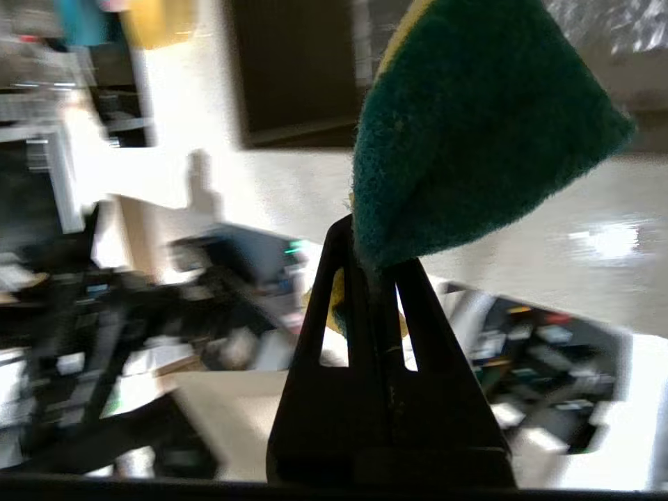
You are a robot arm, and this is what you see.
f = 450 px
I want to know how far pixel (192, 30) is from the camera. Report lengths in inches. 22.3in
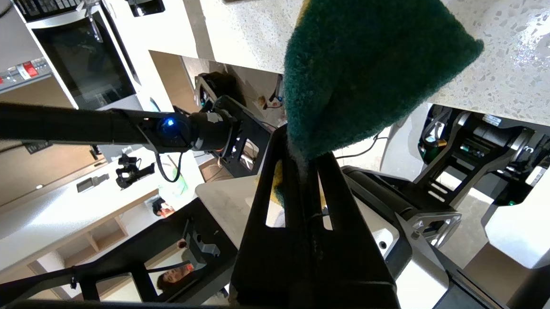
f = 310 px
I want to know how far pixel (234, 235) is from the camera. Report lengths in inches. 12.5in
